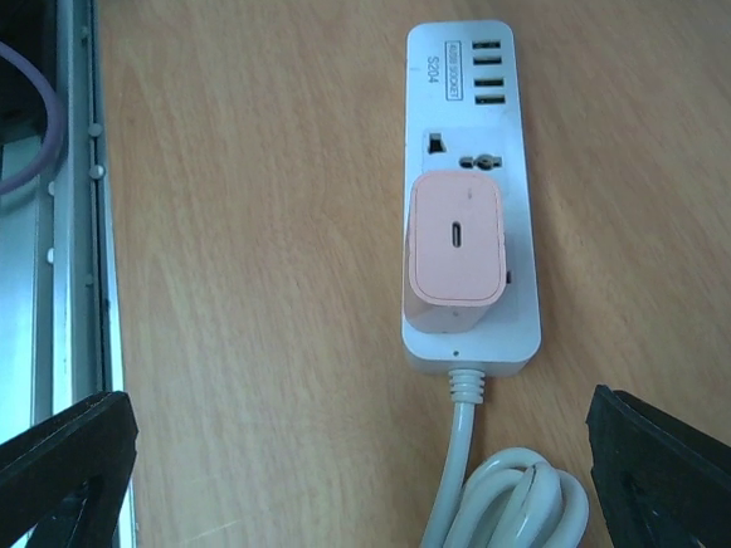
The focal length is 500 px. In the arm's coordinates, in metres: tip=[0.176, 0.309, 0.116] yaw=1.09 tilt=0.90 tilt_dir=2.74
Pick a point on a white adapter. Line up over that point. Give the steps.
White adapter: at (462, 108)
Where the gripper would land: (385, 447)
Error right in the image ≈ 0.037 m
Error up in the image ≈ 0.133 m
Image right, in the arm's axes = (cos(yaw), sin(yaw)) = (cos(1.09), sin(1.09)) = (0.462, 0.887)
Image up, in the arm's axes = (-sin(yaw), cos(yaw)) = (-0.887, 0.462)
Move = error right × image right + error up × image up = 0.037 × (0.462, 0.887) + 0.133 × (-0.887, 0.462) = (-0.101, 0.094) m
Goal = tip + move = (0.176, 0.309) + (-0.101, 0.094) = (0.075, 0.403) m
Distance to move = √((-0.101)² + 0.094²) = 0.138 m
Lined up before the move (within 0.02 m)? 0.138 ≥ 0.02, so no
